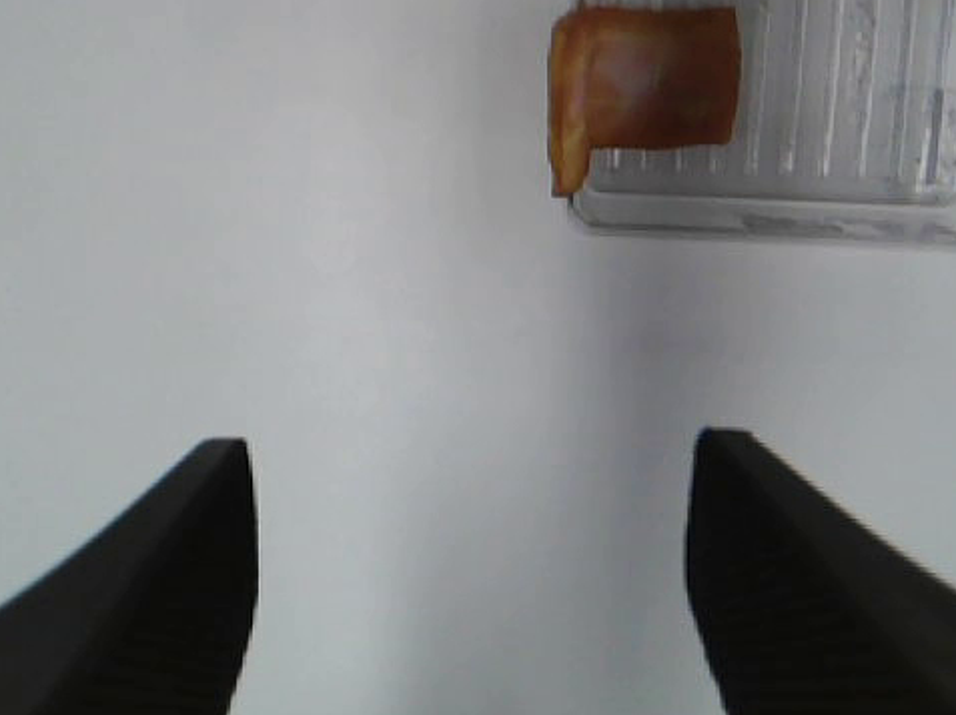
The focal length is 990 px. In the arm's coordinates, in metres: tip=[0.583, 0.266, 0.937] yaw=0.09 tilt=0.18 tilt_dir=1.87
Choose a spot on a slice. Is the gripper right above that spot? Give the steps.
Slice: pixel (642, 79)
Going straight down, the gripper lands at: (480, 227)
Gap right in the picture ≈ 0.050 m
Gap up in the picture ≈ 0.050 m
Picture right, in the arm's axes = (cos(yaw), sin(yaw)) = (cos(0.09), sin(0.09)) = (0.996, 0.090)
Picture up, in the arm's axes = (-sin(yaw), cos(yaw)) = (-0.090, 0.996)
Move = gap right · picture right + gap up · picture up = 0.050 · (0.996, 0.090) + 0.050 · (-0.090, 0.996) = (0.045, 0.054) m
Target = tip + move = (0.583, 0.266) + (0.045, 0.054) = (0.628, 0.320) m
Distance to move = √(0.045² + 0.054²) = 0.070 m
Lined up (within 0.02 m)? 0.070 ≥ 0.02, so no
